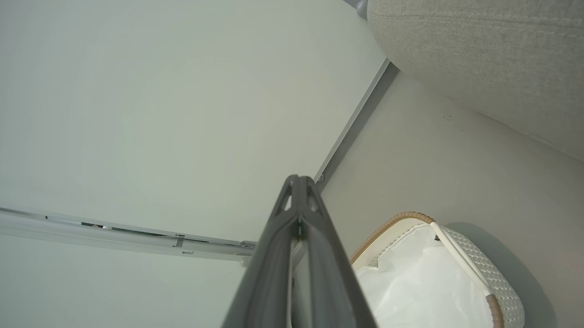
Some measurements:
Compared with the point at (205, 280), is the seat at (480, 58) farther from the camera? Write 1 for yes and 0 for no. 0
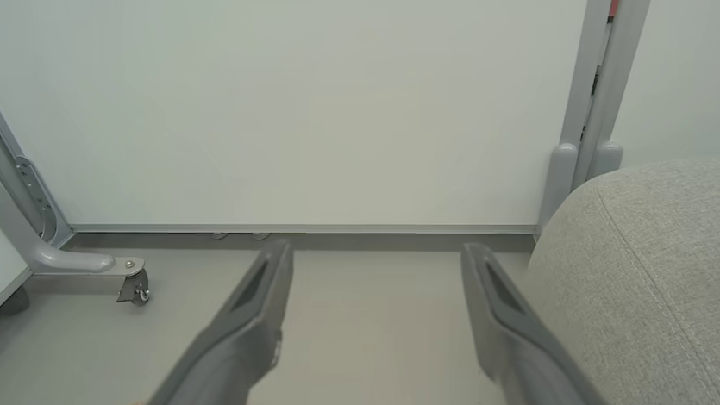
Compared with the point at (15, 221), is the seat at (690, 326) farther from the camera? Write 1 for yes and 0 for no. 0
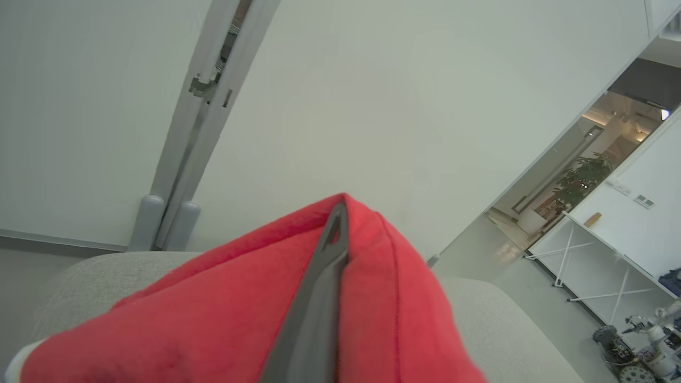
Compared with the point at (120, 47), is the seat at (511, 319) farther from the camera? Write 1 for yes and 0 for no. 1
